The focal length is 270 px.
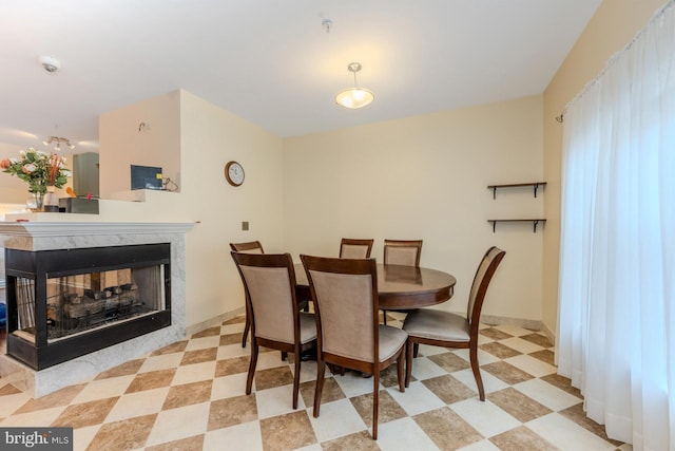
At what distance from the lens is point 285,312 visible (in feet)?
5.69

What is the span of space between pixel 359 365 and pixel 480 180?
2.65 m

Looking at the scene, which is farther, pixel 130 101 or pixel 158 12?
pixel 130 101

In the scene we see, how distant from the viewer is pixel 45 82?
2.64 m

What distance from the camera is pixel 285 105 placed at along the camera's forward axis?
3174 mm

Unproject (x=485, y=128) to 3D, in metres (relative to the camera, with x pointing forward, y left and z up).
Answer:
(3.17, -1.75, 1.15)

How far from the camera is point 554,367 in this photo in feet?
7.17

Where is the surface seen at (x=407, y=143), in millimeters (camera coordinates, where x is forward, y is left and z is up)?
(3547, -929, 1090)

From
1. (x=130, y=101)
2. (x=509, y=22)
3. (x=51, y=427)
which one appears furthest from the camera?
(x=130, y=101)

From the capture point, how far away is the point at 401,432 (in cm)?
153

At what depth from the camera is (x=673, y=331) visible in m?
1.07

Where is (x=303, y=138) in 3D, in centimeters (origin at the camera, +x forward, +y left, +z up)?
(423, 54, 137)

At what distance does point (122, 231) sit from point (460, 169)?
3.61m

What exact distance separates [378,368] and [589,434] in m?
1.22

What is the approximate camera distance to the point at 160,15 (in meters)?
1.80

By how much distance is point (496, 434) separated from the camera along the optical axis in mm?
1498

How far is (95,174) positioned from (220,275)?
3.60m

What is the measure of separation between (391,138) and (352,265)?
271 cm

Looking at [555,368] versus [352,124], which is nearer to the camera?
[555,368]

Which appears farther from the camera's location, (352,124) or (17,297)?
(352,124)

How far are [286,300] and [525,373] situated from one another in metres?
1.97

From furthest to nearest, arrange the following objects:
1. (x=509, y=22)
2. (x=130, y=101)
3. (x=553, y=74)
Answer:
(x=130, y=101) → (x=553, y=74) → (x=509, y=22)

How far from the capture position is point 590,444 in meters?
1.42
